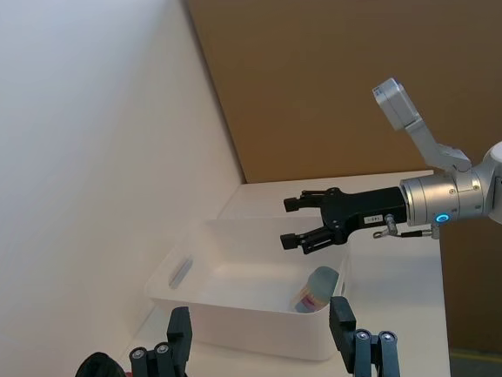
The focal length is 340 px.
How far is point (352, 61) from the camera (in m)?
0.71
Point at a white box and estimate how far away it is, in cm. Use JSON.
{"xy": [230, 271], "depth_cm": 68.1}
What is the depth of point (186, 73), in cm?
78.6
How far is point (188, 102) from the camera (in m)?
0.79
